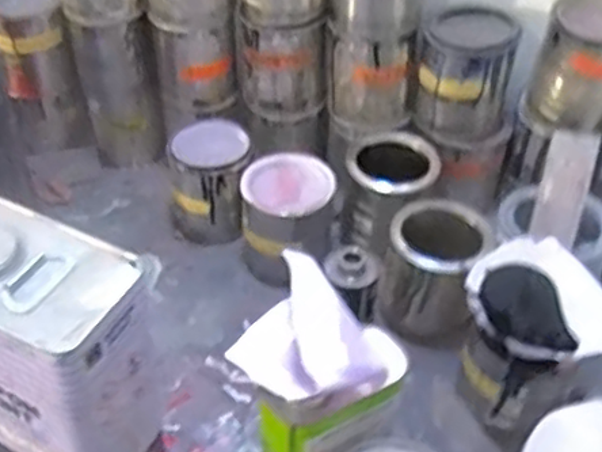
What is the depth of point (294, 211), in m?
0.823
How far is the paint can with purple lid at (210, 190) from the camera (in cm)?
90.8
